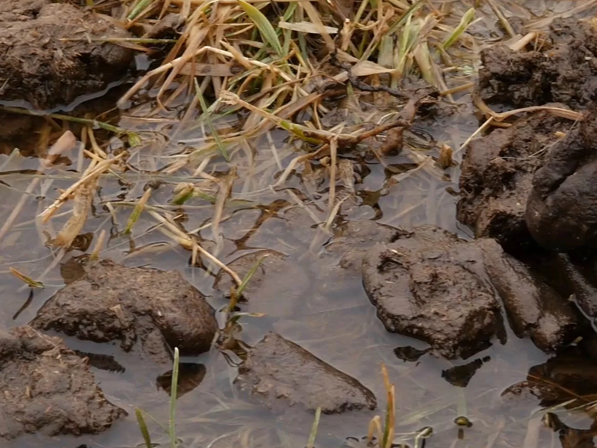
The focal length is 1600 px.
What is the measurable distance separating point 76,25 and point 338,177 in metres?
0.89

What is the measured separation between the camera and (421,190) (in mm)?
4260

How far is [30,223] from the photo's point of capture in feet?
13.7

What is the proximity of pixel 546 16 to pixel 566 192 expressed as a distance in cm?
109

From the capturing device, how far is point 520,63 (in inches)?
171

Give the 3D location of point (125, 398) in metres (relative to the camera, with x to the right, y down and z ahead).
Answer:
(-0.40, 0.40, 3.68)

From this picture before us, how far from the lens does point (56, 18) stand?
4565 mm

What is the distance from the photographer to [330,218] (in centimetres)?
417

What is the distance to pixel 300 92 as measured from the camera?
14.8 ft

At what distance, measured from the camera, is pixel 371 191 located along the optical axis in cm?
427

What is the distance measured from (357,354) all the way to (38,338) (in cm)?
75

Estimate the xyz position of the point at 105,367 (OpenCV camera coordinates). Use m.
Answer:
(-0.45, 0.33, 3.74)

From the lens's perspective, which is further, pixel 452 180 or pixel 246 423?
pixel 452 180

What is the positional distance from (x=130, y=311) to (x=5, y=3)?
4.41 ft

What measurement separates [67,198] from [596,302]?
1.39m

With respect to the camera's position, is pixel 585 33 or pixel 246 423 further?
pixel 585 33

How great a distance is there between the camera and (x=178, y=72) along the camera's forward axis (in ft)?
15.0

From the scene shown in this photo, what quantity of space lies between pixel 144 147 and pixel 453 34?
935 millimetres

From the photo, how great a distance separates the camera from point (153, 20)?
15.4 feet

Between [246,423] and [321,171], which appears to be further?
[321,171]

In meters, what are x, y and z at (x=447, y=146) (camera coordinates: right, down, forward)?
(0.40, -0.21, 4.33)
